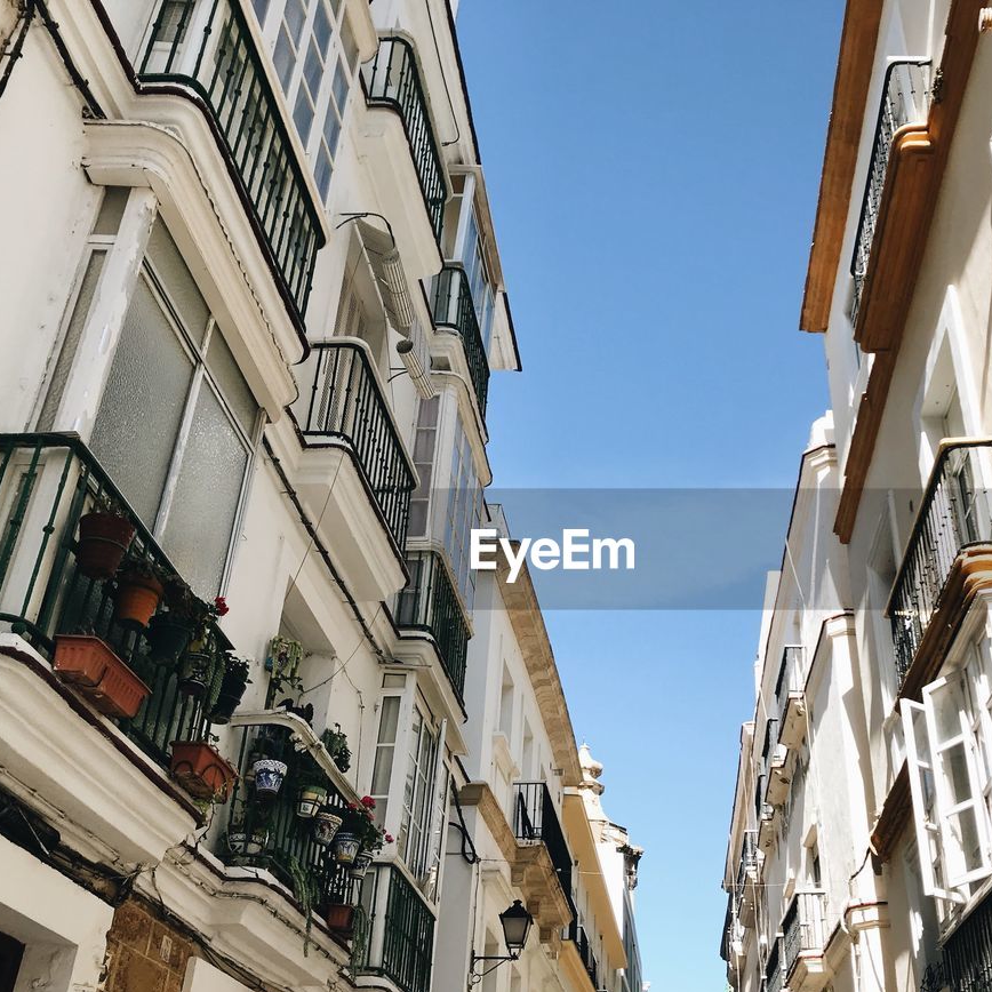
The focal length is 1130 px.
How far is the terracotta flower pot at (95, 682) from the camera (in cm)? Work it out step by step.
Edge pixels: (55, 638), (140, 707)
Physical span: about 39.2 cm
Span in the image = sqrt((140 - 55)^2 + (707 - 638)^2) = 109 px
Depth = focal length * physical span / span in the image = 1130 * 39.2 / 109 = 406.4 cm
